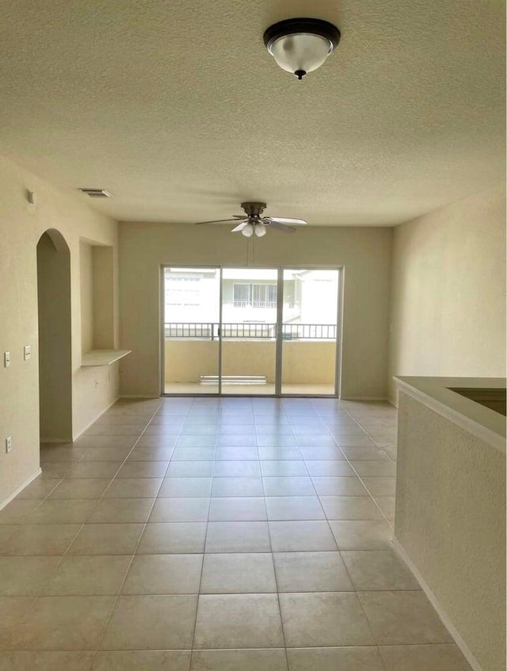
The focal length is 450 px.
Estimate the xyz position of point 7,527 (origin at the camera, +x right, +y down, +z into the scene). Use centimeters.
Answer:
(-169, 132, 309)

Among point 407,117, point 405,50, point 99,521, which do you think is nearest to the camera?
point 405,50

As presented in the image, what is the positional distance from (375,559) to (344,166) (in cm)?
276

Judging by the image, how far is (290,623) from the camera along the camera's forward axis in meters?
2.23

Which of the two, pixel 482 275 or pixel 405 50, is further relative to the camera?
pixel 482 275

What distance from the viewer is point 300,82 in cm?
209

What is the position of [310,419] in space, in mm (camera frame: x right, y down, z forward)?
(747, 1098, 5859)

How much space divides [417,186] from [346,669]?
366 centimetres

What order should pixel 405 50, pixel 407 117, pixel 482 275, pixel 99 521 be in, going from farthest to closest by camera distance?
pixel 482 275, pixel 99 521, pixel 407 117, pixel 405 50

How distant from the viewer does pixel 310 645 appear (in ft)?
6.85

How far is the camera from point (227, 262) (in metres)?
6.84

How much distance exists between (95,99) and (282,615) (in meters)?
2.78

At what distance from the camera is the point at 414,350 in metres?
5.86

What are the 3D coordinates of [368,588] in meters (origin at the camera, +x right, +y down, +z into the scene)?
(0.64, 1.40, 2.49)

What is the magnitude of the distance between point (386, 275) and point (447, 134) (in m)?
4.26

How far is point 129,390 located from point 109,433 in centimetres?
181

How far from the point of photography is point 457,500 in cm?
213

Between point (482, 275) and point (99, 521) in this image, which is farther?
point (482, 275)

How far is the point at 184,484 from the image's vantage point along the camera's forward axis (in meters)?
3.81

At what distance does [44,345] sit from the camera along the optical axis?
4.69 m

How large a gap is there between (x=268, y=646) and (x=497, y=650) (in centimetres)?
96

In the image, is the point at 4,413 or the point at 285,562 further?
the point at 4,413

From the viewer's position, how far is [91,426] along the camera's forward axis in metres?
5.41
